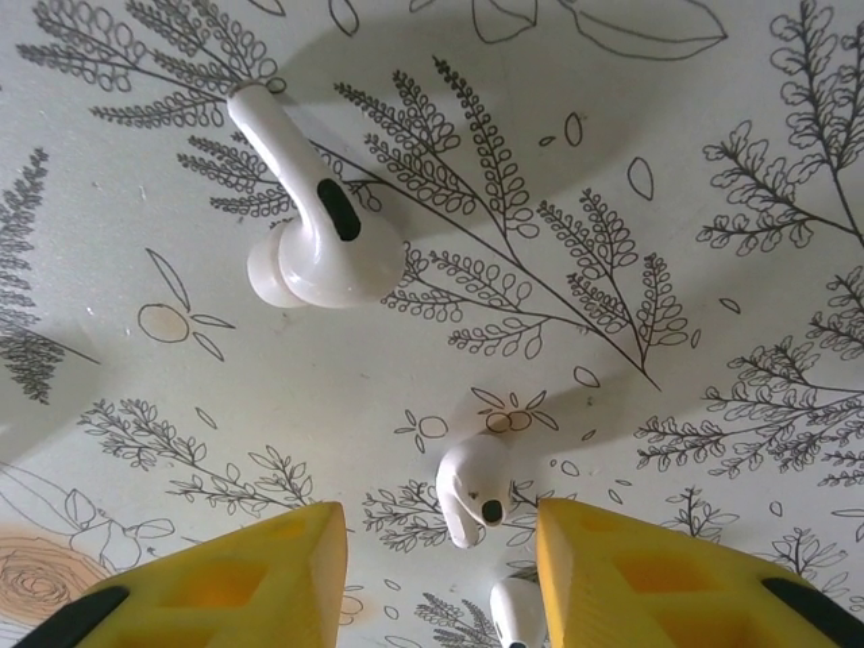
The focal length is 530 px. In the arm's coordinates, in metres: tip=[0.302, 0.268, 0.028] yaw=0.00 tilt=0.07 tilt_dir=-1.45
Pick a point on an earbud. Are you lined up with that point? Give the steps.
Earbud: at (473, 479)
Where the gripper would land: (441, 481)
Offset right in the picture ≈ 0.005 m
Offset up in the picture ≈ 0.003 m
Picture right, in the arm's axes = (cos(yaw), sin(yaw)) = (cos(0.00), sin(0.00)) = (1.000, 0.000)
Picture up, in the arm's axes = (-sin(yaw), cos(yaw)) = (0.000, 1.000)
Move = offset right × picture right + offset up × picture up = 0.005 × (1.000, 0.000) + 0.003 × (0.000, 1.000) = (0.005, 0.003) m
Target = tip + move = (0.302, 0.268) + (0.005, 0.003) = (0.307, 0.271) m
Distance to move = √(0.005² + 0.003²) = 0.006 m
Lined up (within 0.02 m)? 0.006 < 0.02, so yes
